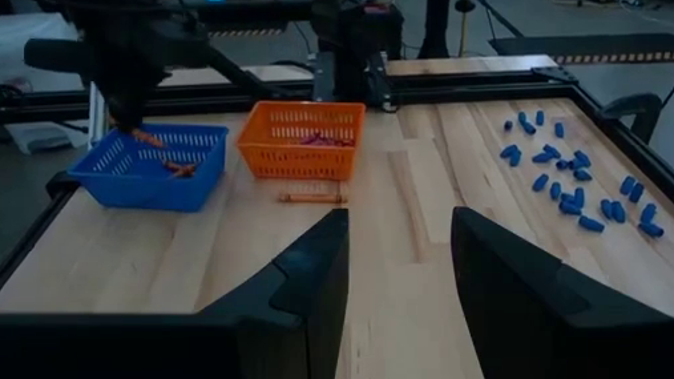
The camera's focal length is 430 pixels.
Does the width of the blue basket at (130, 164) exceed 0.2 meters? no
